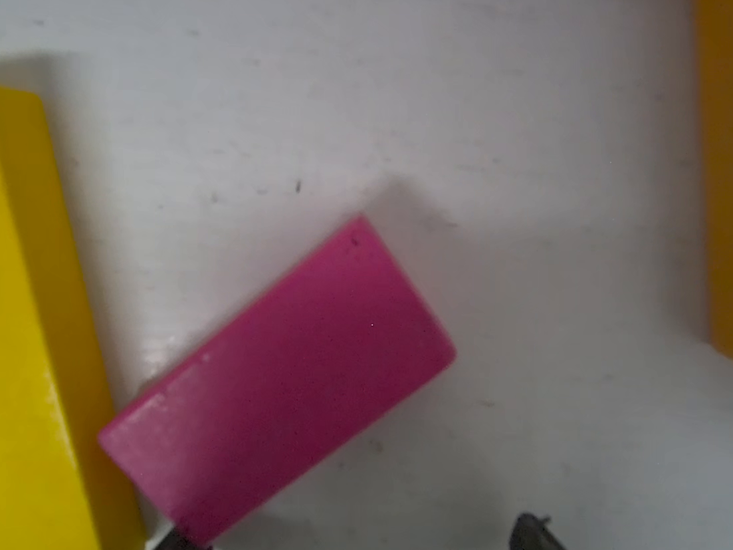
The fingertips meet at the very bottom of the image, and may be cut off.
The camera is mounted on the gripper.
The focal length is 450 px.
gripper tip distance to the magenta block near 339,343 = 46 millimetres.
